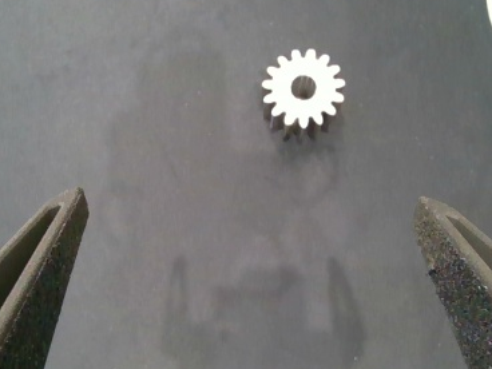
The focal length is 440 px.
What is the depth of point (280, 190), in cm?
29.4
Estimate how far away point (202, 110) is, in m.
0.30
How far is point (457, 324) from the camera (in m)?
0.10
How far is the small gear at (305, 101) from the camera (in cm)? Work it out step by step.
Actual span: about 5.6 cm
Edges: (297, 49), (311, 135)
Apparent span = sqrt((311 - 297)^2 + (135 - 49)^2) = 87 px
Depth = focal length * actual span / apparent span = 440 * 5.6 / 87 = 28.3 cm
